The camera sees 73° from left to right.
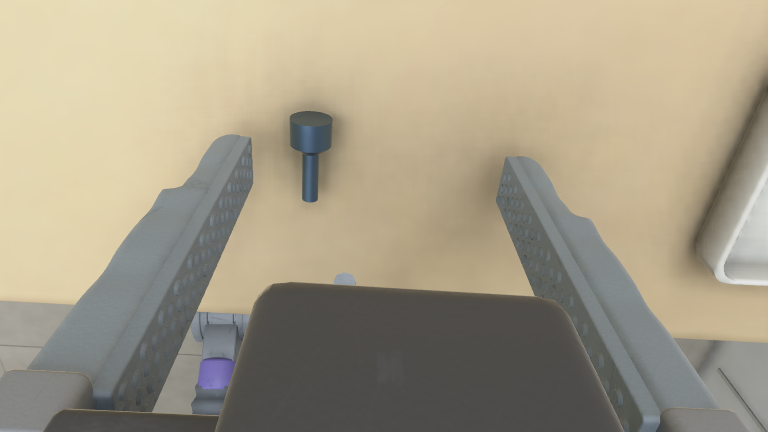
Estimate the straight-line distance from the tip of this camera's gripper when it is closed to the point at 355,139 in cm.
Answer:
1.9

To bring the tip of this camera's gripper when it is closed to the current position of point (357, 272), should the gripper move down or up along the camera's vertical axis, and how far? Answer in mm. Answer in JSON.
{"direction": "down", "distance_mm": 38}

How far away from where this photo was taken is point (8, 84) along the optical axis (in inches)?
6.62

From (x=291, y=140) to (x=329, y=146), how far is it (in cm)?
1.3

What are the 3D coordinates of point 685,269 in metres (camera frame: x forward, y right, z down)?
(0.212, 0.124, 0.022)

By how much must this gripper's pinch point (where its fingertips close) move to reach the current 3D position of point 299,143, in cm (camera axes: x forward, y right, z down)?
(-0.2, -2.5, -0.8)

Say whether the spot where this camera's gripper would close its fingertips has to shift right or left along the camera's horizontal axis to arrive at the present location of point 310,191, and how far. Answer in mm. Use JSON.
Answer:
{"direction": "left", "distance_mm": 24}

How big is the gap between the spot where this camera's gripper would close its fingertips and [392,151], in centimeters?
1.7

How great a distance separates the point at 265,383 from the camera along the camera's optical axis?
39mm

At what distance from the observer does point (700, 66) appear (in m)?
0.169

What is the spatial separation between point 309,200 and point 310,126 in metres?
0.030

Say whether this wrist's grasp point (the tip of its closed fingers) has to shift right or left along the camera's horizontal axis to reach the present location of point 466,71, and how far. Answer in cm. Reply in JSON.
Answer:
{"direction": "right", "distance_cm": 2.9}

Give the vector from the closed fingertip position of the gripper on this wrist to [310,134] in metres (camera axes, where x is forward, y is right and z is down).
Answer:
(-0.004, -0.021, -0.011)

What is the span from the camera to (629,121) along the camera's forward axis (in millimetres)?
178

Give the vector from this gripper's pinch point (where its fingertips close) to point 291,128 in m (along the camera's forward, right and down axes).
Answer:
(-0.002, -0.028, -0.013)

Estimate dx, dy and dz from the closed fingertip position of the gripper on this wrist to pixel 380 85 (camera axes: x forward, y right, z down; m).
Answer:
(0.002, 0.001, -0.028)

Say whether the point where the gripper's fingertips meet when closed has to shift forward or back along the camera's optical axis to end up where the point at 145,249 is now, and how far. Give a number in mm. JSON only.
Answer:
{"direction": "back", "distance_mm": 63}

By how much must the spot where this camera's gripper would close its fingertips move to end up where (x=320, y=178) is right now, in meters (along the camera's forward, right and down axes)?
(0.020, -0.021, 0.001)

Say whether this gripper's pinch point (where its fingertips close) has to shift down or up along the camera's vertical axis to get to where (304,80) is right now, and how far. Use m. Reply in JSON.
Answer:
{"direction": "up", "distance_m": 0.029}

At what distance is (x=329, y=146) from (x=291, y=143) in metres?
0.012
